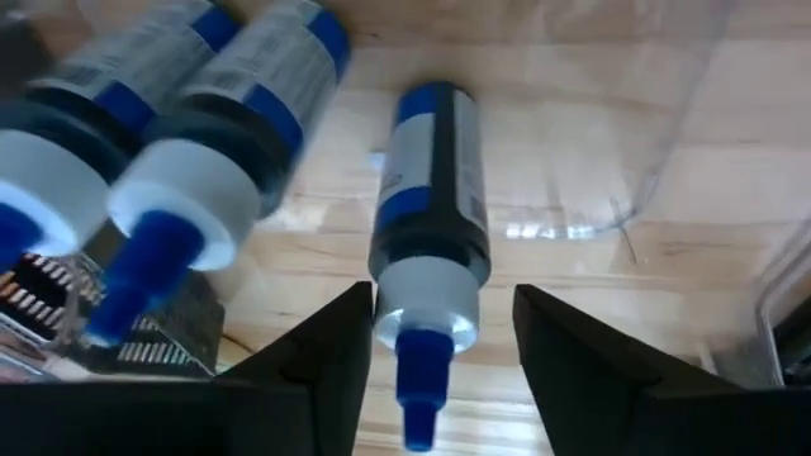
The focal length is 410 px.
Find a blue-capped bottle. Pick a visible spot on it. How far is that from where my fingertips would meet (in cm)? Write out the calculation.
Where the fingertips would meet: pixel (446, 300), depth ≈ 10.9 cm
Blue-capped bottle: pixel (427, 241), depth ≈ 10.4 cm
Ahead = object depth − fingertip depth = 10.4 − 10.9 = -0.5 cm
Right of the fingertips ≈ -0.5 cm
Down from the fingertips ≈ -1.6 cm
Straight-line distance = √(ahead² + right² + down²) = √((-0.5)² + (-0.5)² + (-1.6)²) = 1.7 cm
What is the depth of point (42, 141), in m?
0.091
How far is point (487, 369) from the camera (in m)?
0.345
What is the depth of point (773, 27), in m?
0.133
